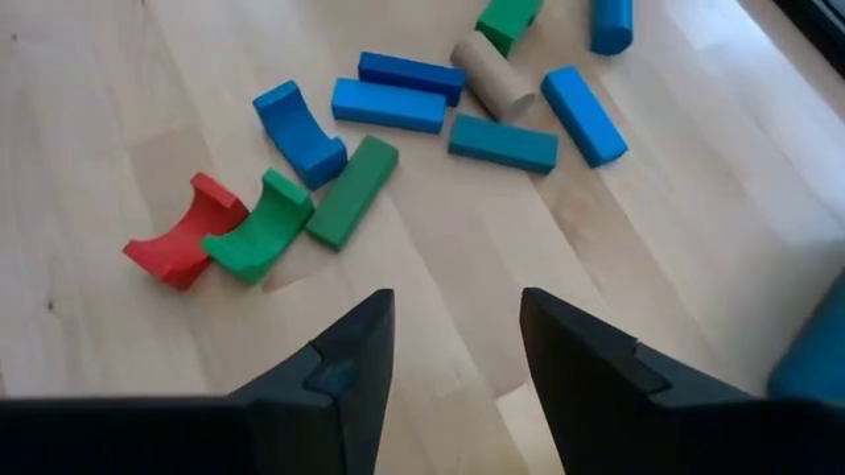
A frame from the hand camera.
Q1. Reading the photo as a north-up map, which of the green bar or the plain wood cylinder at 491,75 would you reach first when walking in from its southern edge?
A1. the green bar

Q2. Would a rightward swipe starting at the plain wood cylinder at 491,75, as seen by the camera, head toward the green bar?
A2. no

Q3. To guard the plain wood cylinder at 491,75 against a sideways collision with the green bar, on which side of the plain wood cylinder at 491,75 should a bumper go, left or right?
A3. left

